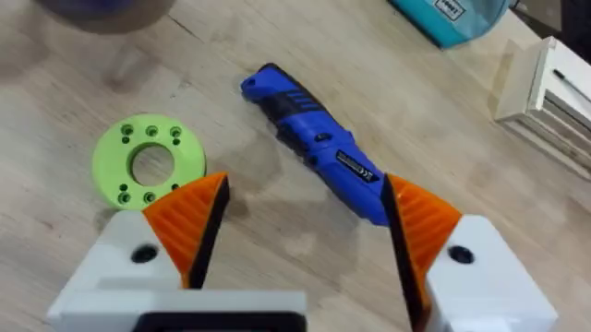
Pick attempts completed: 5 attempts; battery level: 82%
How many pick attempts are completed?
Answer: 5 attempts
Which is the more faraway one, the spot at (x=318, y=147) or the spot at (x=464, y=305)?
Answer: spot at (x=318, y=147)
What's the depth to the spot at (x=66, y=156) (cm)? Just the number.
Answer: 28.3
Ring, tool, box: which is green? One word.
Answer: Ring
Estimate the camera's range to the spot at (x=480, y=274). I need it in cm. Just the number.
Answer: 11.2
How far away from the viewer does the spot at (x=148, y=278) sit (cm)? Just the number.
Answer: 10.7
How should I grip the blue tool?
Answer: Grip it firmly across the middle of its body, keeping clear of its ends.
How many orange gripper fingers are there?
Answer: There are two orange gripper fingers.
